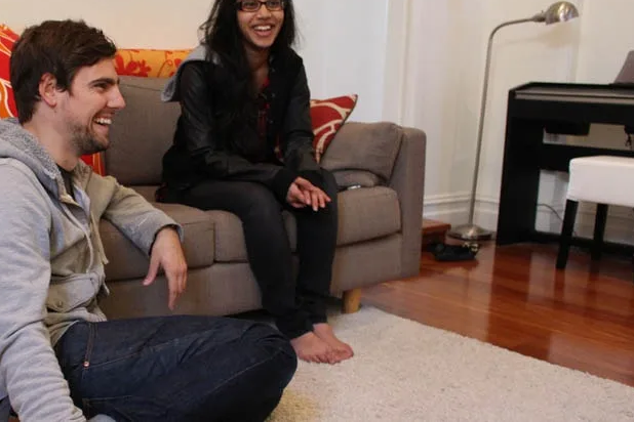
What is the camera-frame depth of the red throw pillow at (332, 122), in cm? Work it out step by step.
Edge pixels: (320, 99), (320, 160)
Physical size across the view: about 20.3 cm
Size in the image = 160 - 99 = 61 px
Focal length: about 740 px
Depth = focal length * physical size / size in the image = 740 * 20.3 / 61 = 246.3 cm
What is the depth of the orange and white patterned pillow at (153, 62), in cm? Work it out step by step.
Edge pixels: (115, 58), (184, 59)
Physical size across the view: about 24.4 cm
Size in the image = sqrt((184 - 115)^2 + (59 - 58)^2) = 69 px
Depth = focal length * physical size / size in the image = 740 * 24.4 / 69 = 261.7 cm
